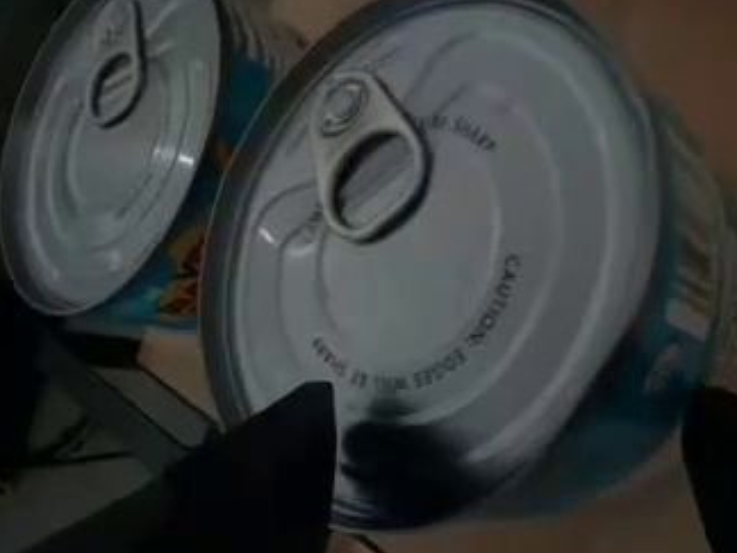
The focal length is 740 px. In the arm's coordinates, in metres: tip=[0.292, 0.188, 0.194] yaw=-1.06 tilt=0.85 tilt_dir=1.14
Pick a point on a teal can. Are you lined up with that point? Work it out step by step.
Teal can: at (451, 253)
Where the gripper would land, going straight down: (523, 424)
Offset right in the picture ≈ -0.002 m
Offset up in the picture ≈ 0.022 m
Picture right, in the arm's axes = (cos(yaw), sin(yaw)) = (cos(-1.06), sin(-1.06)) = (0.489, -0.872)
Picture up, in the arm's axes = (-sin(yaw), cos(yaw)) = (0.872, 0.489)
Move = offset right × picture right + offset up × picture up = -0.002 × (0.489, -0.872) + 0.022 × (0.872, 0.489) = (0.018, 0.013) m
Target = tip + move = (0.292, 0.188) + (0.018, 0.013) = (0.310, 0.201) m
Distance to move = √(0.018² + 0.013²) = 0.022 m
Lined up (within 0.02 m)? 0.022 ≥ 0.02, so no
